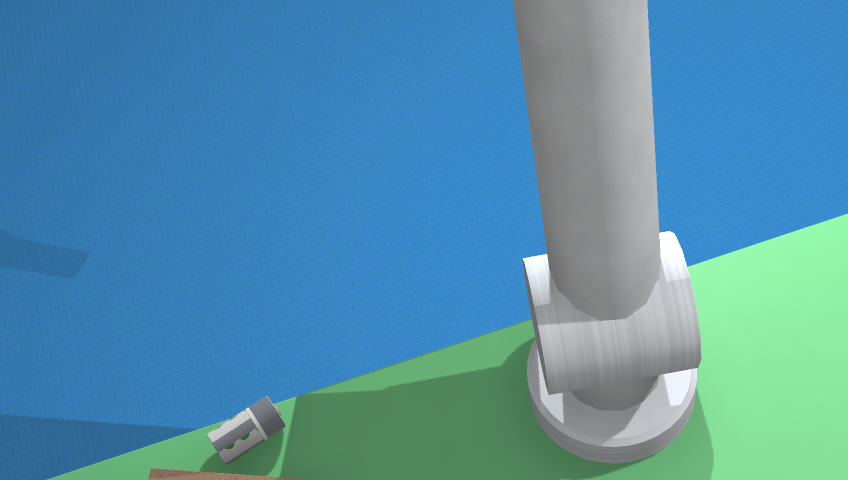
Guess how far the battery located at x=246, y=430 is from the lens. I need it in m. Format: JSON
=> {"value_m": 0.890}
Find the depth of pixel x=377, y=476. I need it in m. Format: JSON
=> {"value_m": 0.883}
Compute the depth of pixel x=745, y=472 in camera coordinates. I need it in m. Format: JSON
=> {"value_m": 0.849}
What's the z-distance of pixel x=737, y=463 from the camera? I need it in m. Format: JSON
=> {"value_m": 0.853}
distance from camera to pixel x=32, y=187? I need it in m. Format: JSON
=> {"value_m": 1.907}
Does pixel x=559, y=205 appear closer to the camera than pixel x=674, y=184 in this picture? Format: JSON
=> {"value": true}
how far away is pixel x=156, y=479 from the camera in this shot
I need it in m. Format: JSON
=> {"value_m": 0.865}
